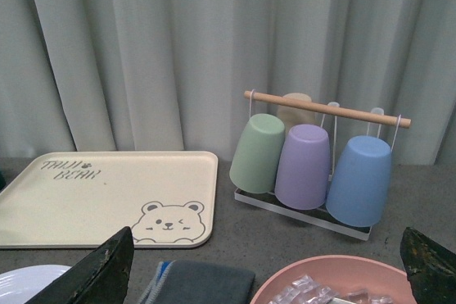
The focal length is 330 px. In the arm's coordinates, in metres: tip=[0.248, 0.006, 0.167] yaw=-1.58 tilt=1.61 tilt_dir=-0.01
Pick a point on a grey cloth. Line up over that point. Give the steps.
Grey cloth: pixel (196, 301)
Going straight down, the gripper lands: below the picture
Error right in the picture ≈ -0.061 m
Error up in the picture ≈ 0.184 m
Picture right, in the arm's axes = (cos(yaw), sin(yaw)) = (cos(-1.58), sin(-1.58)) = (-0.009, -1.000)
Picture up, in the arm's axes = (-sin(yaw), cos(yaw)) = (1.000, -0.009)
Move = error right · picture right + error up · picture up = -0.061 · (-0.009, -1.000) + 0.184 · (1.000, -0.009) = (0.185, 0.059) m
New position = tip + move = (0.248, 0.006) + (0.185, 0.059) = (0.433, 0.065) m
Distance to move = √(0.185² + 0.059²) = 0.194 m
Lined up before the move (within 0.02 m)? 0.194 ≥ 0.02, so no
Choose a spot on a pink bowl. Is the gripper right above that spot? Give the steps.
Pink bowl: pixel (349, 271)
Going straight down, the gripper lands: below the picture
Error right in the picture ≈ 0.104 m
Error up in the picture ≈ 0.166 m
Picture right, in the arm's axes = (cos(yaw), sin(yaw)) = (cos(-1.58), sin(-1.58)) = (-0.009, -1.000)
Picture up, in the arm's axes = (-sin(yaw), cos(yaw)) = (1.000, -0.009)
Move = error right · picture right + error up · picture up = 0.104 · (-0.009, -1.000) + 0.166 · (1.000, -0.009) = (0.165, -0.105) m
New position = tip + move = (0.248, 0.006) + (0.165, -0.105) = (0.413, -0.099) m
Distance to move = √(0.165² + (-0.105)²) = 0.196 m
Lined up (within 0.02 m)? 0.196 ≥ 0.02, so no
